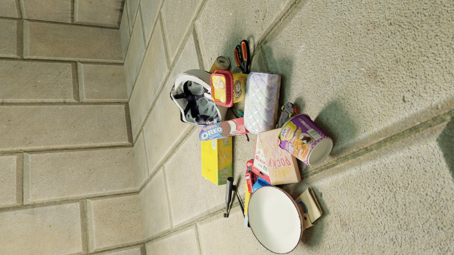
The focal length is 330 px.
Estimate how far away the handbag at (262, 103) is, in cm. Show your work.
Edge pixels: (262, 72), (256, 134)
Real size ~ 19.2 cm
Size in pixels = sqrt((262 - 256)**2 + (134 - 72)**2) = 62 px
Depth = focal length * real size / size in pixels = 330 * 19.2 / 62 = 102.2 cm
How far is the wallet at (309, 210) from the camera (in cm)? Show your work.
Edge pixels: (302, 193), (314, 224)
Real size ~ 9.1 cm
Size in pixels = sqrt((314 - 302)**2 + (224 - 193)**2) = 33 px
Depth = focal length * real size / size in pixels = 330 * 9.1 / 33 = 91.0 cm
